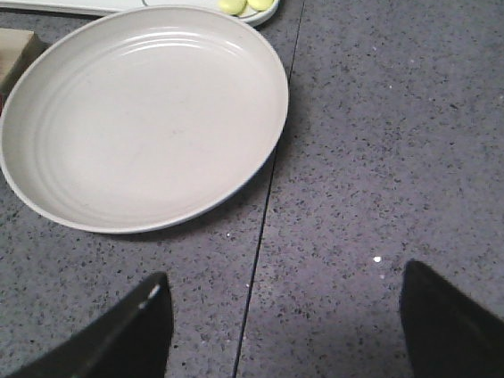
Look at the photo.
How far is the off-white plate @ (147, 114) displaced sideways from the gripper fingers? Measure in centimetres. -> left 10.3
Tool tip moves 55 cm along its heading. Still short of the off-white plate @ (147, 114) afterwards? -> no
